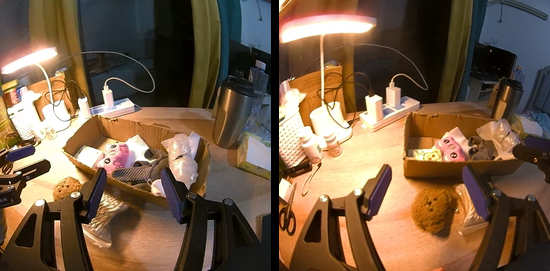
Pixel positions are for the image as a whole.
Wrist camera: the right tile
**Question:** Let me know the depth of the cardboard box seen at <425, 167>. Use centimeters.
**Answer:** 19.1 cm

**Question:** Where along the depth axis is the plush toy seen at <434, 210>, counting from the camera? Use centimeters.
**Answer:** 15.4 cm

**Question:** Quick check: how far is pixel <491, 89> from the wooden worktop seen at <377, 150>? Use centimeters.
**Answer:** 145.8 cm

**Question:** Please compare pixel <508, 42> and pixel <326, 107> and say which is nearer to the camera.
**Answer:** pixel <326, 107>

